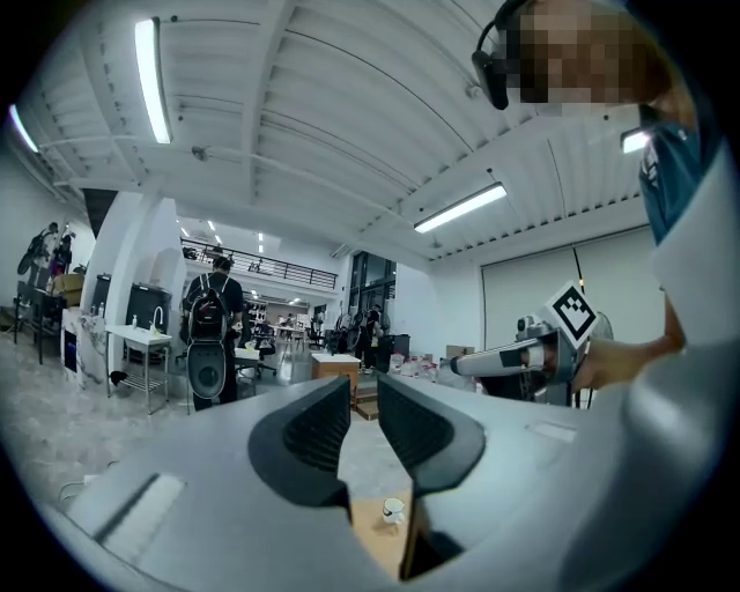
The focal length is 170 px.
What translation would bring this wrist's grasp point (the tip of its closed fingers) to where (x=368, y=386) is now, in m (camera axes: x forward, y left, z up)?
(2.695, -0.032, -1.547)

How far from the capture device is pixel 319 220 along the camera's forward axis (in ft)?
8.477

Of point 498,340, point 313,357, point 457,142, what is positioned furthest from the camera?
point 498,340

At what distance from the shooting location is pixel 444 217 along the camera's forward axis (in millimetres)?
1881

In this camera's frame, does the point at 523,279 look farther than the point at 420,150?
Yes

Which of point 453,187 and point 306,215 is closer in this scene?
point 453,187

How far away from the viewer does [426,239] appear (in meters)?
3.122

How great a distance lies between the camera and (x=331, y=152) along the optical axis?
4.856 ft

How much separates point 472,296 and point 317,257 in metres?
4.158

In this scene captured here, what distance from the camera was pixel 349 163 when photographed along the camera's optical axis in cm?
162.6

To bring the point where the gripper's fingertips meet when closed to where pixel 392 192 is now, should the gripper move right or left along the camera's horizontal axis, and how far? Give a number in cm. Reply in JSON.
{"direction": "right", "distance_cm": 33.1}

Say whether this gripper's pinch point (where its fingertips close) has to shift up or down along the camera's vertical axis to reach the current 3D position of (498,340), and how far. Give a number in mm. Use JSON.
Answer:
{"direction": "down", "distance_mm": 807}

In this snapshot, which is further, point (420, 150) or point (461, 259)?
point (461, 259)

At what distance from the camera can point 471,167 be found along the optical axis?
1.398 metres

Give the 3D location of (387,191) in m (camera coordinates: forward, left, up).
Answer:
(2.021, -0.280, 1.316)

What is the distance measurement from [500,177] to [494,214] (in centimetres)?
77.0

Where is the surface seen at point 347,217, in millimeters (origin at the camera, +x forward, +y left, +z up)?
(2644, 295, 1226)

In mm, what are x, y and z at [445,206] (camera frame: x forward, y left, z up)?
(2129, -1098, 1216)

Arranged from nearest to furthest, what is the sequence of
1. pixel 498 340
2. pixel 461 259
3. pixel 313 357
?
pixel 313 357 → pixel 498 340 → pixel 461 259

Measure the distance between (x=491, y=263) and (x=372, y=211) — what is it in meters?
2.460

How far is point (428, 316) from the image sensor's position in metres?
3.897

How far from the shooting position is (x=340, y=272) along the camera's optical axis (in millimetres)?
5273

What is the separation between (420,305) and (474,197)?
2.969 metres

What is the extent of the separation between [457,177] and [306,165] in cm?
167.9

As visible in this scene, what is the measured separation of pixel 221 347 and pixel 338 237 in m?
2.273

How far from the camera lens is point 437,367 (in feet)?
9.863

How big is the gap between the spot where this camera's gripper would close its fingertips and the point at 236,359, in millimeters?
2103
